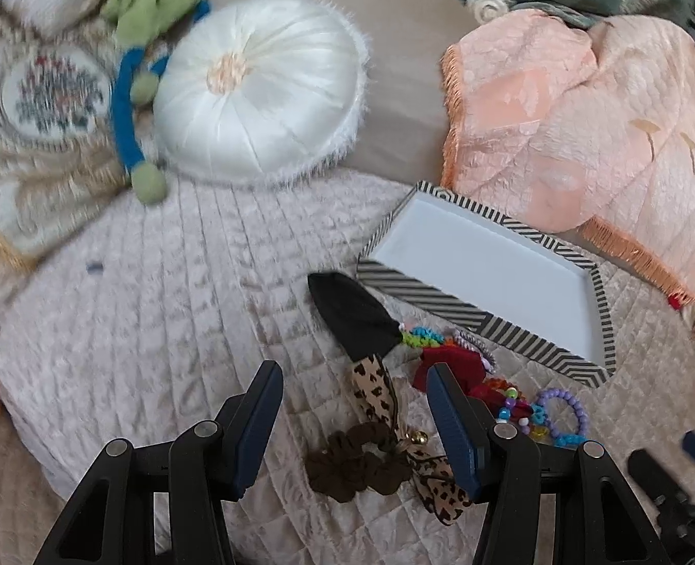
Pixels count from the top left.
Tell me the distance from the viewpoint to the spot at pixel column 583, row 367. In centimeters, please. 26.9
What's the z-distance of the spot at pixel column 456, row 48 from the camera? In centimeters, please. 41.9
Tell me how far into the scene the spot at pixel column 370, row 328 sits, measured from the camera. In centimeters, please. 27.0
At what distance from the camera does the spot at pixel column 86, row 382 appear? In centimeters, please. 22.2
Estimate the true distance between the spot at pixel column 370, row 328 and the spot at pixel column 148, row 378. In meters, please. 0.208
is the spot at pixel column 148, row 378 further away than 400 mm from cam no
